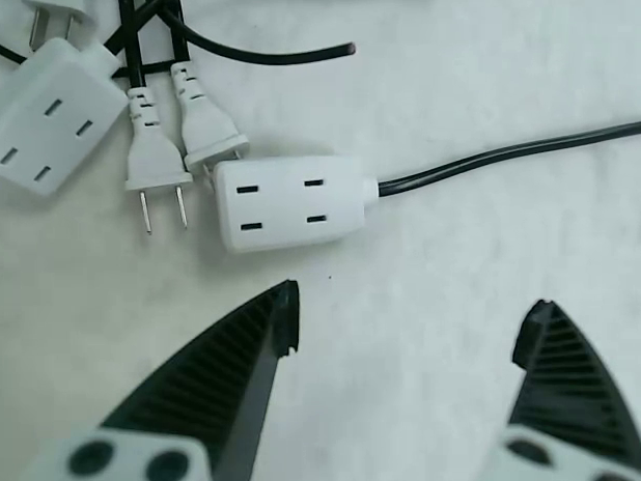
The white outlet socket block at (288,204) sits 160 millimeters from the camera.
The depth of the loose two-prong plug at (154,163) is 183 millimeters.
In the comparison between the spot at (257,320) and the spot at (536,19), the closer to the camera is the spot at (257,320).
